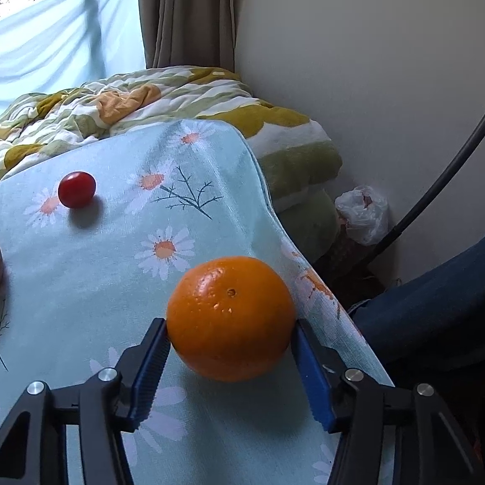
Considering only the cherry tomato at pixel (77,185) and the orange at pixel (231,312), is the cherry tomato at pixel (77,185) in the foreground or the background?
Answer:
The background
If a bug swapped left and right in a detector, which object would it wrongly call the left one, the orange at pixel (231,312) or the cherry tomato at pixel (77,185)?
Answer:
The orange
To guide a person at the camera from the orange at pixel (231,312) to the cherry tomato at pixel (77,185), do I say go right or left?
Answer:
Left
